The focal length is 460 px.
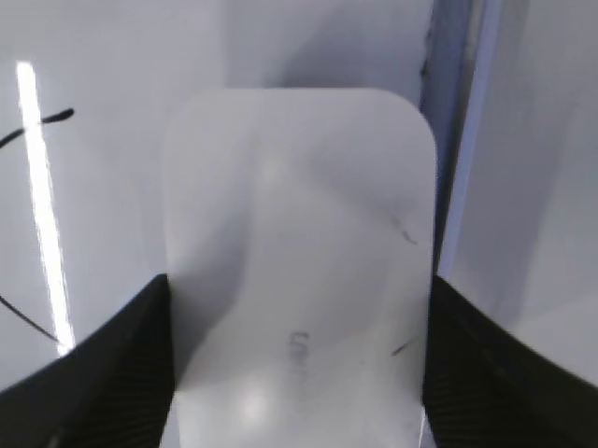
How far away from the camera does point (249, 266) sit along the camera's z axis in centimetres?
10.3

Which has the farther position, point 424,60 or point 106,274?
point 106,274

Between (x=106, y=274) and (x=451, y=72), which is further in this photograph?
(x=106, y=274)

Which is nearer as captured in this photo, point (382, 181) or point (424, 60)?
point (382, 181)

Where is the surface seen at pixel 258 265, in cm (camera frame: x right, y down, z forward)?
(-1.0, 1.3, 10.3)

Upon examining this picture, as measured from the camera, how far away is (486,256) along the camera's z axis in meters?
0.157

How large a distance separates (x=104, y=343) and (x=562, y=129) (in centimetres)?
13.7

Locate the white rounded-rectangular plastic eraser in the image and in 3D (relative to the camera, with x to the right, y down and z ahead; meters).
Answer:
[300,279], at (0.000, 0.016, 0.103)

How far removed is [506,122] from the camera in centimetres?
14.0

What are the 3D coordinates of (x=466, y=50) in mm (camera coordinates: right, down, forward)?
(48, -45, 133)

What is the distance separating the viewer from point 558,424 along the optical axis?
0.061 metres

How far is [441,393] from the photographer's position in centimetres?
9.8

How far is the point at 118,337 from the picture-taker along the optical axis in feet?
0.280

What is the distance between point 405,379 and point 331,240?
0.037 meters

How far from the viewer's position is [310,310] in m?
0.104

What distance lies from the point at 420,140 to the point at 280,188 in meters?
0.031

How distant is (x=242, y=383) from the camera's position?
107 mm

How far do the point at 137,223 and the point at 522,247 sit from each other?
5.13 inches
